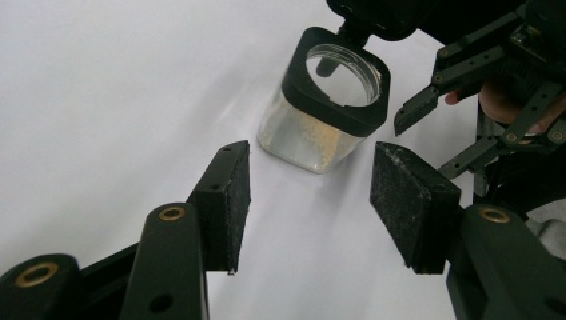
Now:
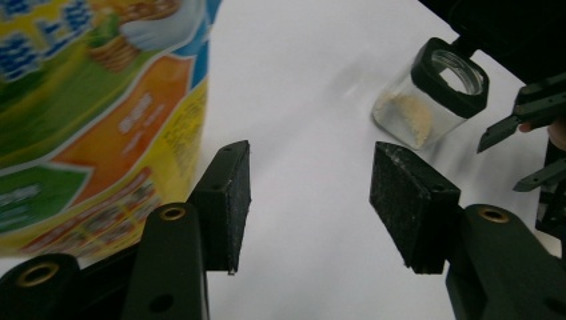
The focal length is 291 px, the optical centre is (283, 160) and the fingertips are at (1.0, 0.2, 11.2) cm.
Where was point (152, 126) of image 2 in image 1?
out of view
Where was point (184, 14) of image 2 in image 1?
out of view
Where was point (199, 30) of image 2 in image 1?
out of view
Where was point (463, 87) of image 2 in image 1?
[362, 87]
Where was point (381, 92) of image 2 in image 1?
[266, 107]
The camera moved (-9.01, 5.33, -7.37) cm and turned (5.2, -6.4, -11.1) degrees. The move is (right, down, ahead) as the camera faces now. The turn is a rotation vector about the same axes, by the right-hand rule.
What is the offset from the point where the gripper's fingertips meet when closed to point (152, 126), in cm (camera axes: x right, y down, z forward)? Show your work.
In image 1: out of view, so can't triangulate
Depth ~ 12.1 cm
Right of the camera = (x - centre x) * depth / focal length = (152 - 283) * 12.1 / 291 = -5.4 cm
Down from the camera = (y - centre y) * depth / focal length = (126 - 160) * 12.1 / 291 = -1.4 cm
From the fingertips = (right, down, depth) - fingertips = (-5.4, -1.4, 12.1) - (1.0, 0.2, 11.2) = (-6.4, -1.6, 0.9) cm
Is that point where the fingertips would close? no
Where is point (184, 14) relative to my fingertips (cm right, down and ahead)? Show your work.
In image 1: out of view, so can't triangulate
Depth ~ 10.4 cm
Right of the camera = (x - centre x) * depth / focal length = (184 - 283) * 10.4 / 291 = -3.5 cm
Down from the camera = (y - centre y) * depth / focal length = (14 - 160) * 10.4 / 291 = -5.2 cm
From the fingertips = (right, down, depth) - fingertips = (-3.5, -5.2, 10.4) - (1.0, 0.2, 11.2) = (-4.5, -5.4, -0.8) cm
Is that point where the fingertips would close? no
